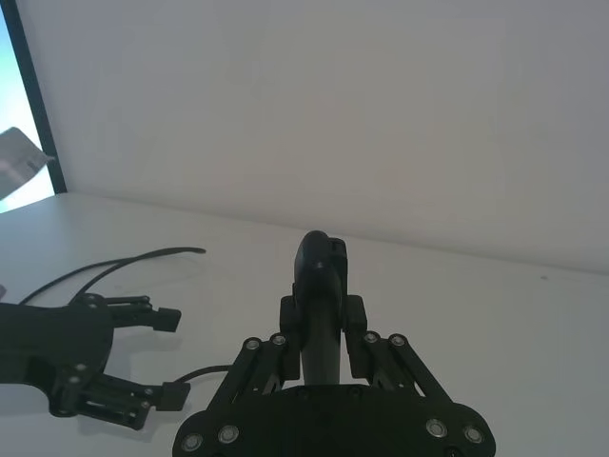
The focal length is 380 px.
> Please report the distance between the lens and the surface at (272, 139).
Roughly 0.611 m
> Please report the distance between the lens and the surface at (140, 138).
Roughly 0.691 m
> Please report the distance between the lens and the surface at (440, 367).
Roughly 0.355 m
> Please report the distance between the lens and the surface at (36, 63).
Roughly 0.687 m
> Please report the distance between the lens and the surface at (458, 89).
Roughly 0.500 m
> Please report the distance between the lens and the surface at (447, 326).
Roughly 0.411 m
